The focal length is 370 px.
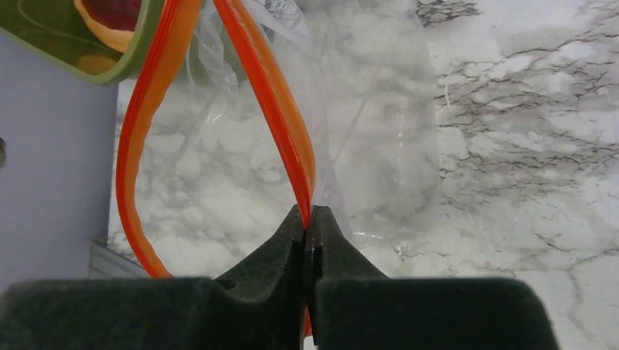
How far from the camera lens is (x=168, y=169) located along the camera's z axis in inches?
21.90

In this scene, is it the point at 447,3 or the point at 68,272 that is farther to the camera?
the point at 68,272

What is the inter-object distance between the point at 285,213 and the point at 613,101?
32.5 cm

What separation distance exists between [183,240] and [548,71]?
48.6 cm

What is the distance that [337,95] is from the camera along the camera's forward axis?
39.3 cm

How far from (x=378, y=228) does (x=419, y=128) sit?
4.21 inches

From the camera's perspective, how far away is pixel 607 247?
269mm

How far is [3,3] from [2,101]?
0.132 metres

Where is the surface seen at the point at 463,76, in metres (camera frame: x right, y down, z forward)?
(0.137, -0.087, 0.321)

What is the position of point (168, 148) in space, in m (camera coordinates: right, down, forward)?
(-0.207, -0.039, 0.556)

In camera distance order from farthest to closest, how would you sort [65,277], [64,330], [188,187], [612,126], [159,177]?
[65,277], [159,177], [188,187], [612,126], [64,330]

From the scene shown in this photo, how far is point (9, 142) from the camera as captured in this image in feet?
1.820

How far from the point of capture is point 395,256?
36.6 cm

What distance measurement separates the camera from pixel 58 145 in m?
0.606

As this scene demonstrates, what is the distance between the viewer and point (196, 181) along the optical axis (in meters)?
0.523

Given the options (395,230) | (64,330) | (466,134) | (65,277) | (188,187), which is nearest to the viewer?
(64,330)

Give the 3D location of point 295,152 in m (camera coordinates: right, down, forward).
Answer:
(-0.004, -0.007, 0.116)

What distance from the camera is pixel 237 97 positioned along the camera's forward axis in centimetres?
47.3

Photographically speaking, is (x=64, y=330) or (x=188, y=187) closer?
(x=64, y=330)

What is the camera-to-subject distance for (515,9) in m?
0.295

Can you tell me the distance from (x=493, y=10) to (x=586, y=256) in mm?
214

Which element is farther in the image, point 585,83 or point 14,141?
point 14,141

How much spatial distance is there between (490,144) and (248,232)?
298mm
